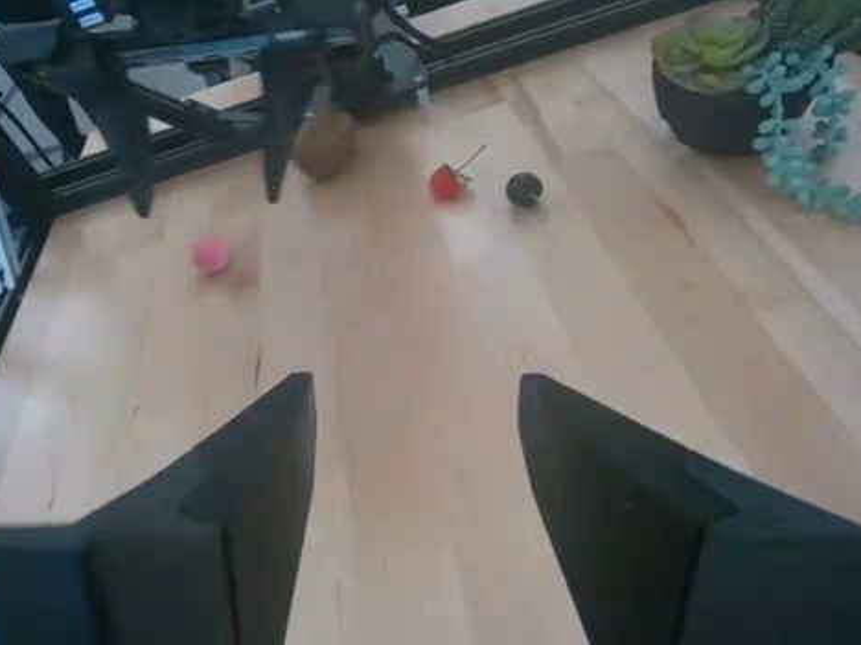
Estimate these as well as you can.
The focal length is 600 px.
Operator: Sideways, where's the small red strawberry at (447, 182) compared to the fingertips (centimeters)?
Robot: It comes to 5.5 cm right.
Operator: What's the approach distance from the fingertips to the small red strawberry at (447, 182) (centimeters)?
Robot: About 35.7 cm along the axis.
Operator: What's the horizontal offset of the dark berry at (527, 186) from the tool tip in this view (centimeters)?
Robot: Looks like 10.4 cm right.
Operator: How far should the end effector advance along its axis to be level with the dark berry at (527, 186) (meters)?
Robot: 0.319 m.
